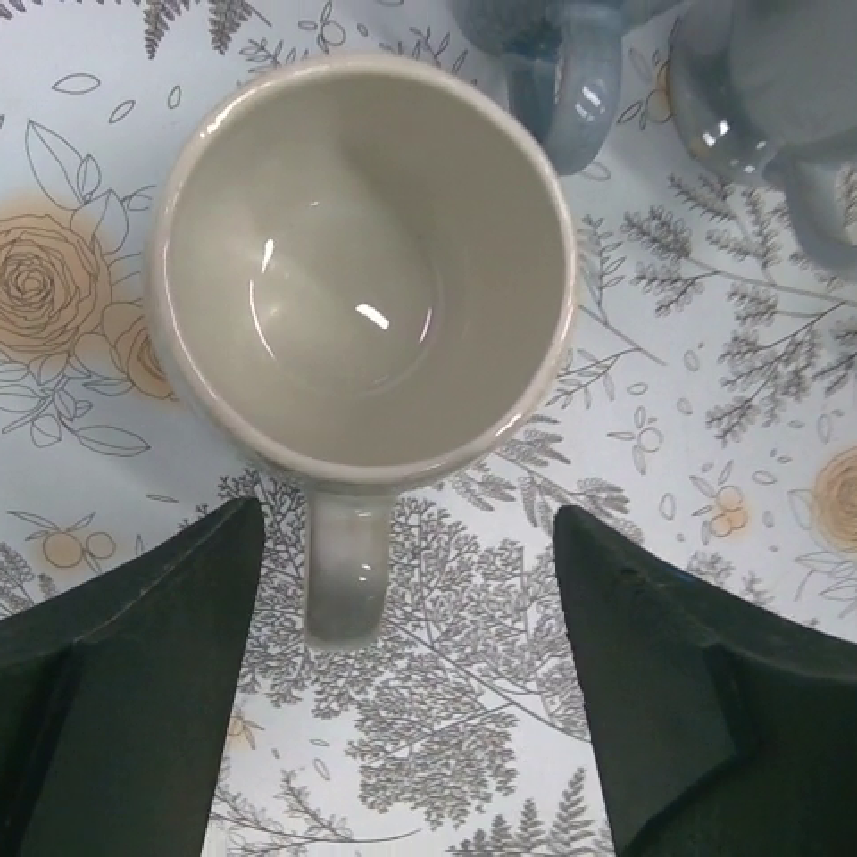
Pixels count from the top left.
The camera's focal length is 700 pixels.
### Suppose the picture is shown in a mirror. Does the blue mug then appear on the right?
no

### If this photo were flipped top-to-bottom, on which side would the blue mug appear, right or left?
right

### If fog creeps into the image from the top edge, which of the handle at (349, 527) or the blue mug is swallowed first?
the blue mug

